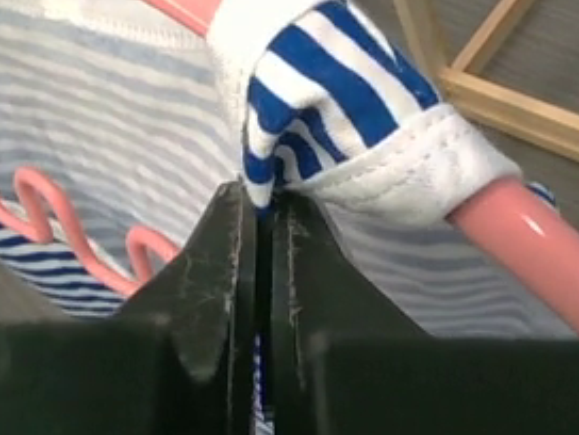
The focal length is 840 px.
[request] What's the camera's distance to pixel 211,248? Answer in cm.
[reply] Roughly 11.3 cm.
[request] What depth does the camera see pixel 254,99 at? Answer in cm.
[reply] Roughly 11.2 cm.
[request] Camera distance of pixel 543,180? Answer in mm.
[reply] Roughly 601 mm.
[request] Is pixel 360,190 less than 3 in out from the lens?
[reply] Nope.
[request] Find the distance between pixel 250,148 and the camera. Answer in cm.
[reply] Roughly 11.6 cm.
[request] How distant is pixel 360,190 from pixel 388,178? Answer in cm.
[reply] Roughly 0.5 cm.
